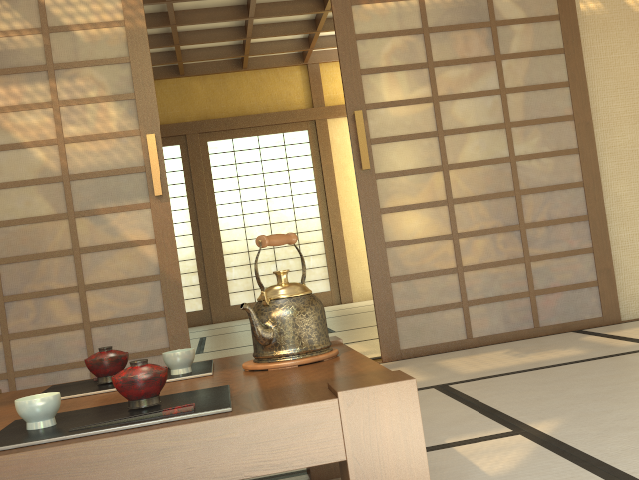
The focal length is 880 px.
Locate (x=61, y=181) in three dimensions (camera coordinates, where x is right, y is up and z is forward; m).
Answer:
(-1.24, 0.28, 4.36)

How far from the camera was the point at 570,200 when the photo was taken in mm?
4653

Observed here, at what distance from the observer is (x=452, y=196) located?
4575mm

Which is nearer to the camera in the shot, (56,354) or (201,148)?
(56,354)

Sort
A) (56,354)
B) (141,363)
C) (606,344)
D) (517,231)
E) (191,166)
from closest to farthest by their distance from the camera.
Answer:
(141,363) < (606,344) < (56,354) < (517,231) < (191,166)

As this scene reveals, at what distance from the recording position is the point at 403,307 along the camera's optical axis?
4.53 metres

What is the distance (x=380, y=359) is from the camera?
4696mm

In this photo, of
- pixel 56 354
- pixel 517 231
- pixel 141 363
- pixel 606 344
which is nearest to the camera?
pixel 141 363

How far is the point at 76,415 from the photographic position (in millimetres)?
1618

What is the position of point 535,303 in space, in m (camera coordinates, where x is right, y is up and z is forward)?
(1.14, -0.34, 4.60)

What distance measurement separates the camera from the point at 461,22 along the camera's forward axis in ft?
15.2

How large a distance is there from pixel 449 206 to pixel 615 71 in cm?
125

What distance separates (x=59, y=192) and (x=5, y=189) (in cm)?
25

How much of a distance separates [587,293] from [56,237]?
2731 mm

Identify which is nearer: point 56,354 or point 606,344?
point 606,344

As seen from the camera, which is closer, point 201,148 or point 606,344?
point 606,344

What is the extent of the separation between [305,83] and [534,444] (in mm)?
8685

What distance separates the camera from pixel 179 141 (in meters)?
10.4

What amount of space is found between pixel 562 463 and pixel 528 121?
113 inches

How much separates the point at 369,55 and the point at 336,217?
19.7ft

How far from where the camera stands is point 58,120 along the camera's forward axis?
4.37 meters

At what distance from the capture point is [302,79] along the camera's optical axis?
34.8 feet

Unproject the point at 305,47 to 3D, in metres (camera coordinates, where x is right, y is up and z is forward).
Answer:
(-0.15, 2.14, 9.88)
